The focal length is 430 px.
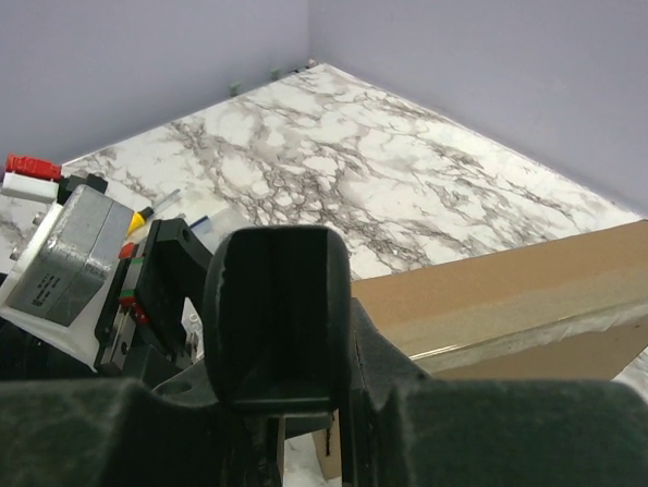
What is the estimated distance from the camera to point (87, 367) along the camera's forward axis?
8.21 inches

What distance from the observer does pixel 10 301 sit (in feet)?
0.513

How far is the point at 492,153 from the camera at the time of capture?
676 millimetres

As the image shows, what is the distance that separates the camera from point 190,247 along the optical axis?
24.7 cm

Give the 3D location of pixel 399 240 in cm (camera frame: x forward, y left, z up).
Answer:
(54.0, -9.5, 0.4)

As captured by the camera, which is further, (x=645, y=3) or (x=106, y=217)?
(x=645, y=3)

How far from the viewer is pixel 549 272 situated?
0.258m

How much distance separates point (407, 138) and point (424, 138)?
2.7cm

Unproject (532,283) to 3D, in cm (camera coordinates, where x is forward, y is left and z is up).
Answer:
(25.2, -12.5, -2.4)

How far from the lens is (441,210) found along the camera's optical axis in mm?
580

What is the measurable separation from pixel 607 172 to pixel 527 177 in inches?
4.19

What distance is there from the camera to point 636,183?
575 mm

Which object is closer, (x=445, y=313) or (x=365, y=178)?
(x=445, y=313)

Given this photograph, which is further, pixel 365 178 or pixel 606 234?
pixel 365 178

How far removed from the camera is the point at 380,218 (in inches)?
22.42

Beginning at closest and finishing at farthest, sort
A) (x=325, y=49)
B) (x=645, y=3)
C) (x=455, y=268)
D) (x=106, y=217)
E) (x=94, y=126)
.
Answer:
(x=106, y=217) < (x=455, y=268) < (x=645, y=3) < (x=94, y=126) < (x=325, y=49)

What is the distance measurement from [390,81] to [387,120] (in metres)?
0.122

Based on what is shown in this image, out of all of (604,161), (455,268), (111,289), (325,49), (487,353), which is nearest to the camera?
(111,289)

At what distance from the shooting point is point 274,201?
59.3 cm

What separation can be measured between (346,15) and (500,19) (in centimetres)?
31.9

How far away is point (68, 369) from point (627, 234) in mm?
348

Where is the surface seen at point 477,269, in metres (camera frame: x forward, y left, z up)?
(0.261, -0.095, -0.016)

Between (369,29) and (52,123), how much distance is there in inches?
22.11
